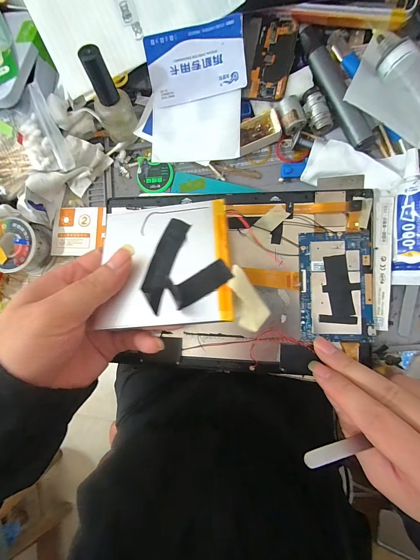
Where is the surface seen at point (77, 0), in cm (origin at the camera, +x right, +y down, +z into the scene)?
(-11.3, -24.0, 21.2)

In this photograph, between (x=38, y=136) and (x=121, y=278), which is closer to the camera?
(x=121, y=278)

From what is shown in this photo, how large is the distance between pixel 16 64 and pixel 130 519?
0.47 metres

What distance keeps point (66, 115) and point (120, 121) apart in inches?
2.35

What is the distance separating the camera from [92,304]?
0.513 feet

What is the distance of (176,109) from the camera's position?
0.23 m

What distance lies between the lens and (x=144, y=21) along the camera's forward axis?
8.46 inches

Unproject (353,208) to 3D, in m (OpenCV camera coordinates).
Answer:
(0.117, -0.058, 0.203)

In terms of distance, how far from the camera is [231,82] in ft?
0.72

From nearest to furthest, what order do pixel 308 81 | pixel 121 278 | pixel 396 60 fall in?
1. pixel 121 278
2. pixel 396 60
3. pixel 308 81

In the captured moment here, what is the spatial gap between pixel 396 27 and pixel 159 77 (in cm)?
20.5

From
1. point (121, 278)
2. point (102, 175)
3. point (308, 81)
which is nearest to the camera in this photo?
point (121, 278)

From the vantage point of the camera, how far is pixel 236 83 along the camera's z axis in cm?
22.0

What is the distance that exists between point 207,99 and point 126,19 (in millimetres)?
94

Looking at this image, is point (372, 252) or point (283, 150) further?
point (283, 150)

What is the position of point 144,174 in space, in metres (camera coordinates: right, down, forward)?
(-0.066, -0.107, 0.251)

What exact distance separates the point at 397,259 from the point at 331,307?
7.1cm

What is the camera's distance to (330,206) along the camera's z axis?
21.0 centimetres

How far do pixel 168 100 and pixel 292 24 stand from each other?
0.12m

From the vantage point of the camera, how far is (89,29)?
0.22 metres

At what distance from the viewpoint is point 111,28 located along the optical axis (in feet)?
0.71

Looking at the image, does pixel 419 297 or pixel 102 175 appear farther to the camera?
pixel 102 175

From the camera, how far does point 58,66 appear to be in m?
0.23
